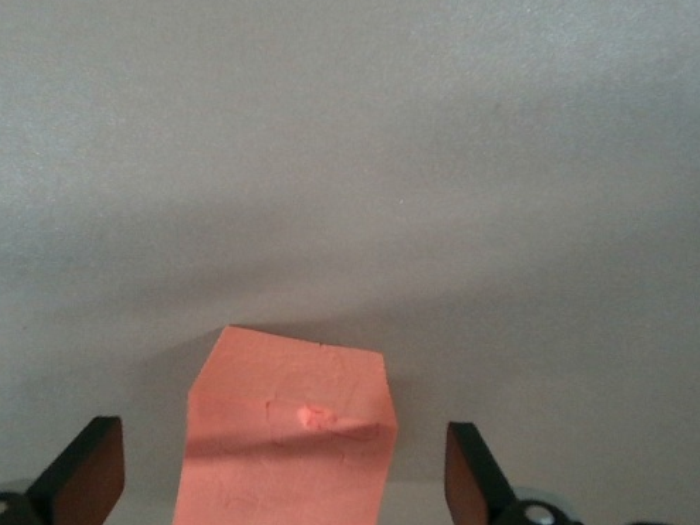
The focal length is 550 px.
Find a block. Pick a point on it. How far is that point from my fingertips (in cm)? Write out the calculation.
Where the fingertips would meet: pixel (285, 452), depth ≈ 16.4 cm
Block: pixel (284, 459), depth ≈ 15.9 cm
Ahead = object depth − fingertip depth = 15.9 − 16.4 = -0.5 cm
Right of the fingertips ≈ 0.0 cm
Down from the fingertips ≈ 0.0 cm
Total distance = √(ahead² + right² + down²) = √((-0.5)² + 0.0² + 0.0²) = 0.5 cm
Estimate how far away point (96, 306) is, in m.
0.210
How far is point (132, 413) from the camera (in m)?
0.218
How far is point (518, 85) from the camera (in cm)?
19.1
